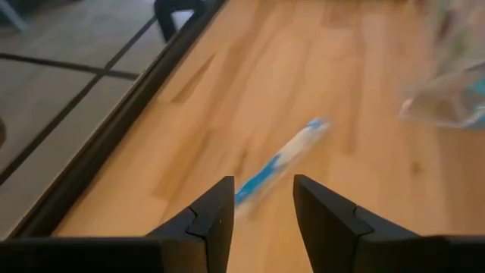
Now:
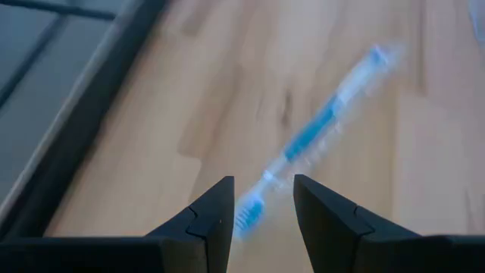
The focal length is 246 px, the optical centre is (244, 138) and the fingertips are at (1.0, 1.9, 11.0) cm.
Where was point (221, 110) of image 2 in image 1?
[191, 162]
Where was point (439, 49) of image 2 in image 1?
[368, 121]
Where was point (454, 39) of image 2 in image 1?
[380, 115]
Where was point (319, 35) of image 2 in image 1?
[275, 106]
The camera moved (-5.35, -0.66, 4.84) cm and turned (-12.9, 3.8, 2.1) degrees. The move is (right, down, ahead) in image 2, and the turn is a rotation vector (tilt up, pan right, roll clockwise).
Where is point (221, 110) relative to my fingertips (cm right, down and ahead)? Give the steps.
Same point in image 1: (191, 162)
Lens distortion: small
Without the rotation = (191, 162) rotated by (12.9, -3.8, -2.1) degrees = (173, 109)
Parallax in x = 173 - 221 = -48 px
Pixels from centre = 173 - 244 = -71 px
Depth = (focal length · move right - pixels from centre · move ahead) / parallax = (246 · (-5.35) - (-71) · 4.84) / (-48) = (-1316.1 - (-343.64)) / (-48) = -972.46 / (-48) = 20.3 cm
Right of the camera = (x - centre x) · depth / focal length = (221 - 244) · 20.3 / 246 = -1.9 cm
Down from the camera = (y - centre y) · depth / focal length = (110 - 138) · 20.3 / 246 = -2.3 cm
Offset = (right, down, depth) - fingertips = (-1.9, -2.3, 20.3) - (1.0, 1.9, 11.0) = (-2.9, -4.2, 9.3) cm
Between the fingers? no
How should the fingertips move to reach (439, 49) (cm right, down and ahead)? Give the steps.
Same point in image 1: (368, 121)
Lens distortion: small
Without the rotation = (368, 121) rotated by (12.9, -3.8, -2.1) degrees = (351, 61)
Parallax in x = 351 - 439 = -88 px
Pixels from centre = 351 - 244 = 107 px
Depth = (focal length · move right - pixels from centre · move ahead) / parallax = (246 · (-5.35) - 107 · 4.84) / (-88) = (-1316.1 - 517.88) / (-88) = -1833.98 / (-88) = 20.8 cm
Right of the camera ≈ 16.8 cm
Down from the camera ≈ -7.7 cm
Offset = (right, down, depth) - fingertips = (16.8, -7.7, 20.8) - (1.0, 1.9, 11.0) = (15.8, -9.6, 9.8) cm
Between the fingers? no
